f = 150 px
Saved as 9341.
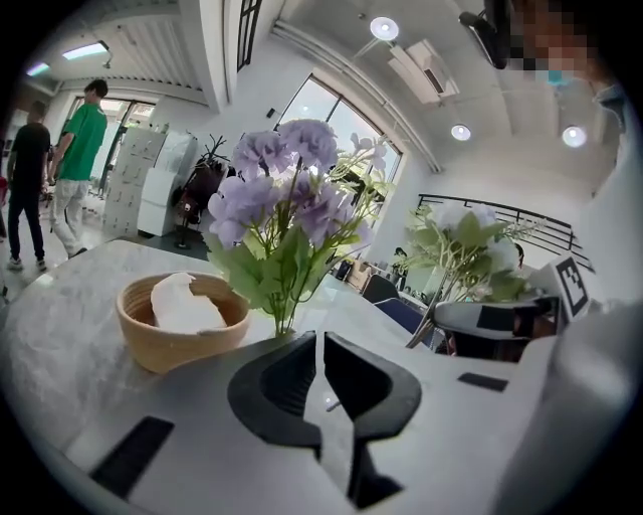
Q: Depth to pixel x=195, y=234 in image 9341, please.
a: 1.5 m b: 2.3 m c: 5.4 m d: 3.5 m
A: b
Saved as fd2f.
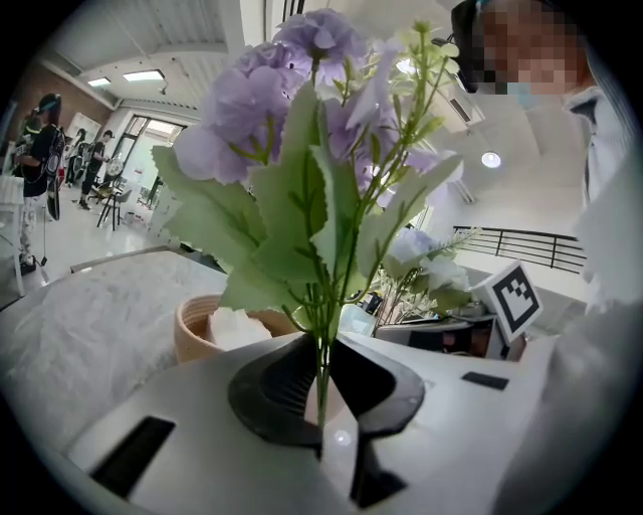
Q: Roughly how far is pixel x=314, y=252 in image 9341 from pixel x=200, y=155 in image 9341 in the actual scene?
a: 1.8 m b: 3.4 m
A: b
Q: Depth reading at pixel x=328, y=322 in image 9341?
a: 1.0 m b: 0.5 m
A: b
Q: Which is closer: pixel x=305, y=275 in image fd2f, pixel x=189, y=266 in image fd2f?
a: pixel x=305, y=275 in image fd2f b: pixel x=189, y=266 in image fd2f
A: a
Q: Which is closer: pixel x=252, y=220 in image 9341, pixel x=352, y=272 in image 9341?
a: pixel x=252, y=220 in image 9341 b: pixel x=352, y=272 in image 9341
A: a
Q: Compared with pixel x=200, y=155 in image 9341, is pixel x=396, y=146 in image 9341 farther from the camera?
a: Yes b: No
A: a
